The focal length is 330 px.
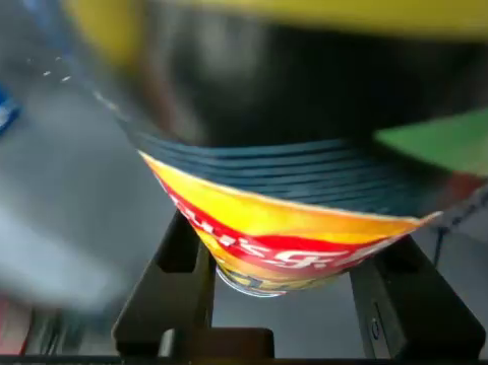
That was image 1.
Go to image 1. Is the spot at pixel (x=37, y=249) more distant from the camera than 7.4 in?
Yes.

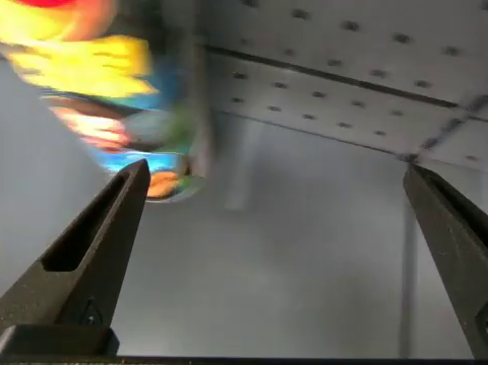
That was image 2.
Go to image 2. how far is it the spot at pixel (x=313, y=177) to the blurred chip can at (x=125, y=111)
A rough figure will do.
6 in.

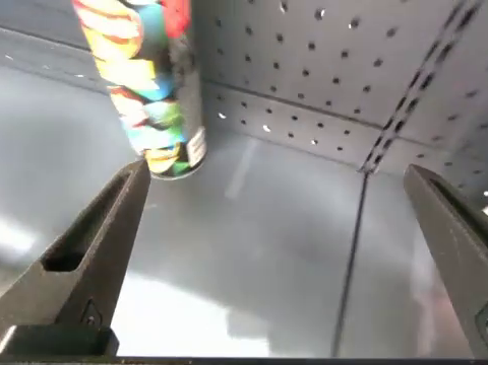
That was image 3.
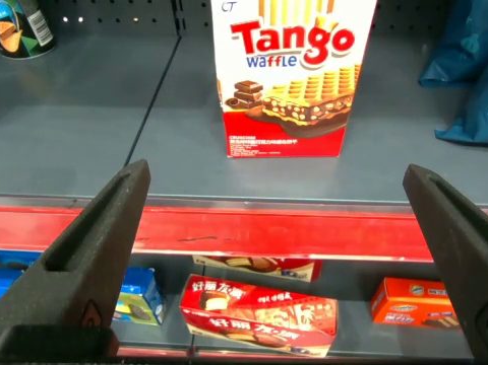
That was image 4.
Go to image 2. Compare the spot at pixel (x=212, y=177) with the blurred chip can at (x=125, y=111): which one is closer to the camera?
The blurred chip can at (x=125, y=111).

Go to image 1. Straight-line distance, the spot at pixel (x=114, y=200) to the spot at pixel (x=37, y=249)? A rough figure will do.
3 in.

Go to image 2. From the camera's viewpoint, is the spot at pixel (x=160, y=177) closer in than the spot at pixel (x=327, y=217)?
Yes.

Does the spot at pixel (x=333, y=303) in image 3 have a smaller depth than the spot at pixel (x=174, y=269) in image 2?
No.

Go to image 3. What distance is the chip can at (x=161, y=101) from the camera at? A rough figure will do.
11 in.

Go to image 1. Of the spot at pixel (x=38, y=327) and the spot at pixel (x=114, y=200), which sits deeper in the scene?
The spot at pixel (x=114, y=200).

